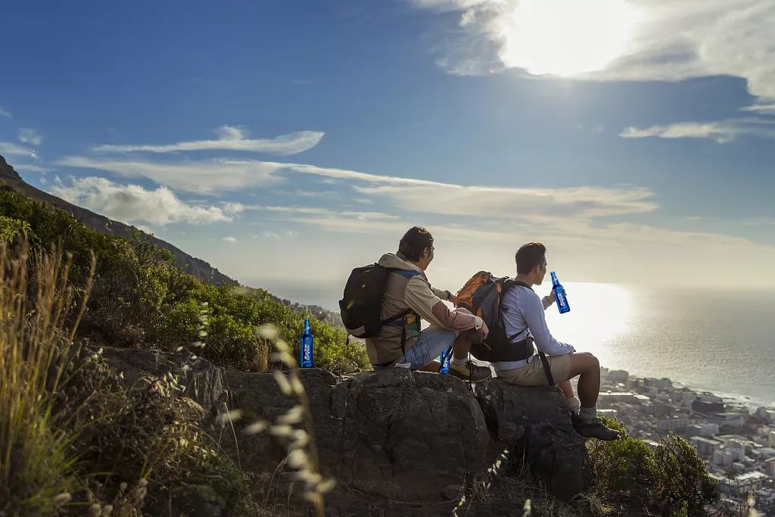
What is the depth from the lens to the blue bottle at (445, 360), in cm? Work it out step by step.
Edge pixels: (449, 346), (442, 374)
Real span across the line of sight ≈ 32.7 cm
Span in the image = sqrt((449 - 442)^2 + (374 - 346)^2) = 29 px
Focal length ≈ 500 px
Distance from the camera = focal length * real span / span in the image = 500 * 32.7 / 29 = 563.8 cm
